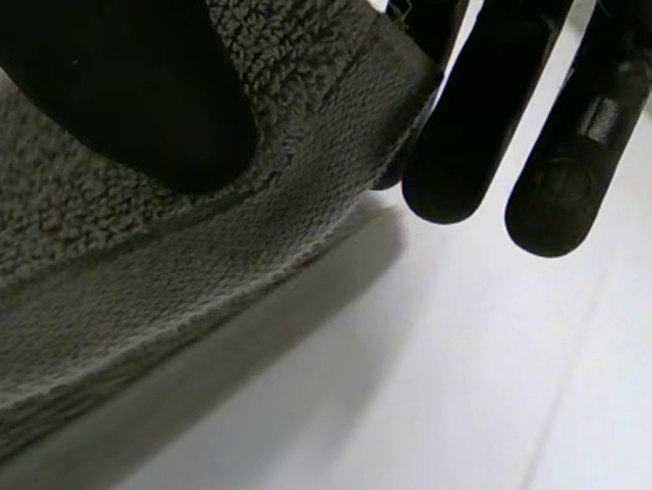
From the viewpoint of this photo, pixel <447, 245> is 28 centimetres away.
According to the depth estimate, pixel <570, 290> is 31 centimetres from the camera.
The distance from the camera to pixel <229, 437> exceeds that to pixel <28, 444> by 3 centimetres.
